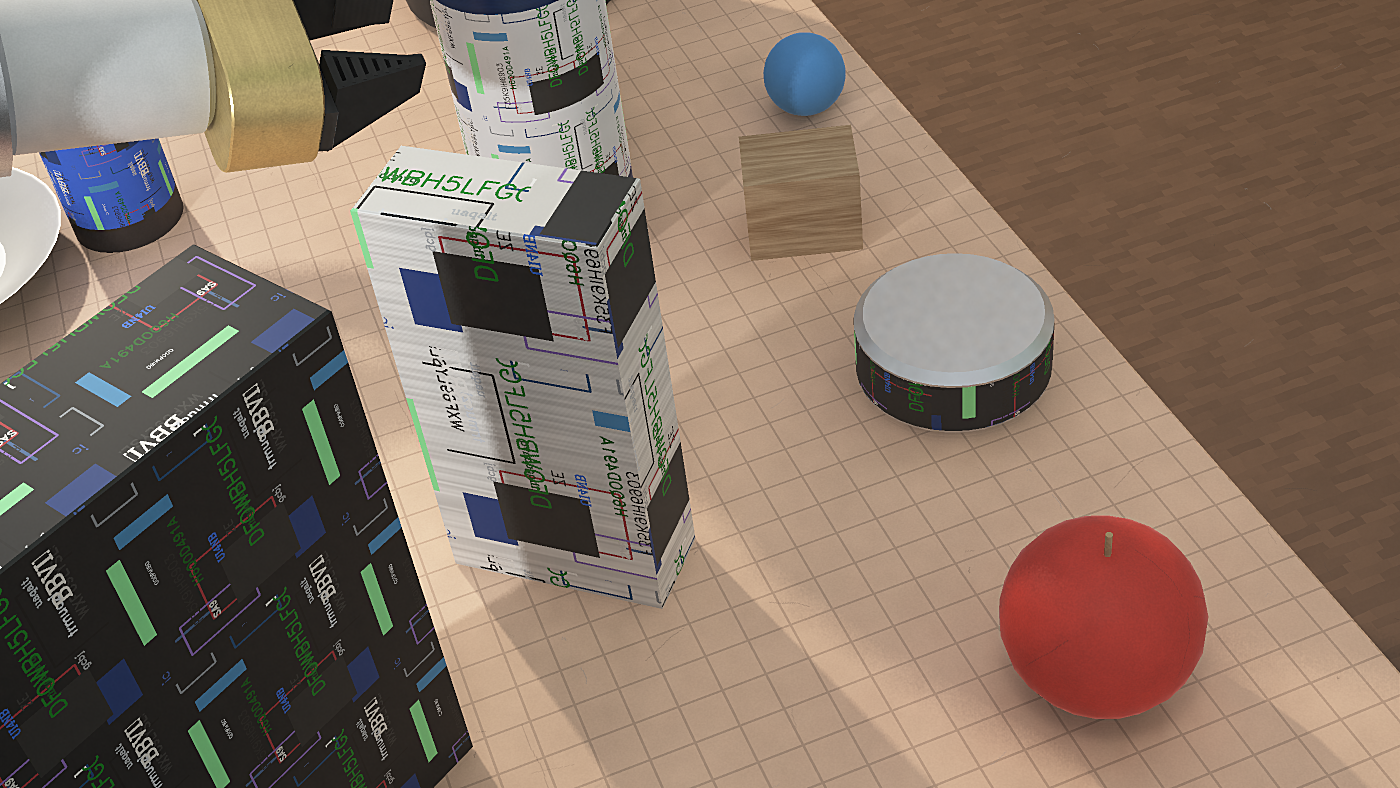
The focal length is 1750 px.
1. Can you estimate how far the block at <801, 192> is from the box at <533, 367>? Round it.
24 centimetres
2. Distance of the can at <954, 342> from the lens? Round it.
73 centimetres
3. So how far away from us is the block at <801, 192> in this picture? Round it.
81 centimetres
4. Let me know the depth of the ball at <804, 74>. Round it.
89 centimetres
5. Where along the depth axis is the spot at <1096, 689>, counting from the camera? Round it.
59 centimetres
